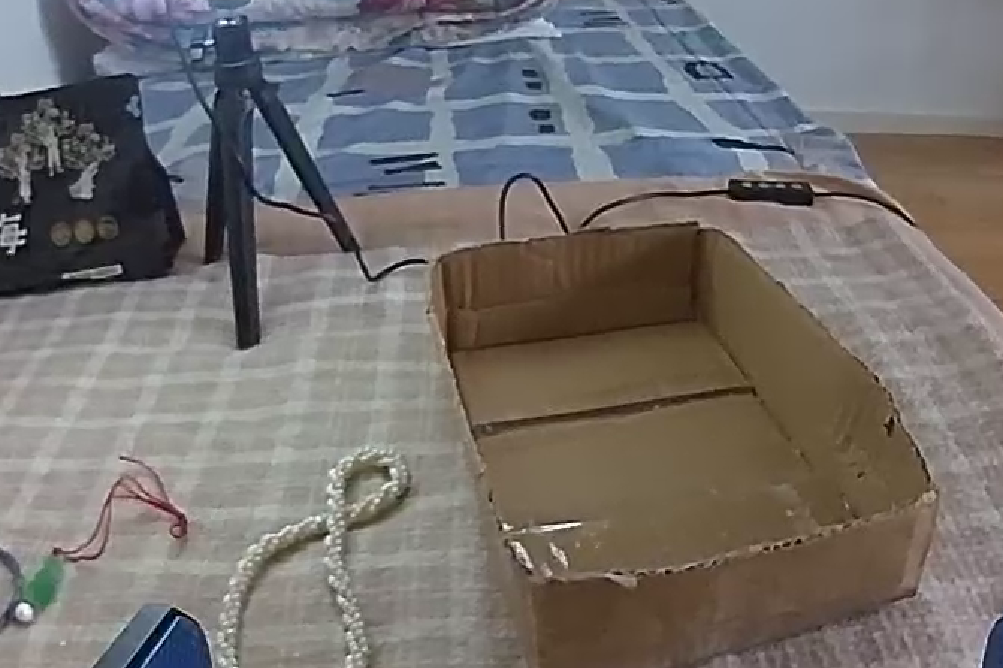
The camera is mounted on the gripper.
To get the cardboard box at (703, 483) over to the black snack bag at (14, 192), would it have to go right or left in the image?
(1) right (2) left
2
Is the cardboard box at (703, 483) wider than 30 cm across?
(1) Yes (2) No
2
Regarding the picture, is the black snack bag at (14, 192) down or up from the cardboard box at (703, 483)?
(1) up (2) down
1
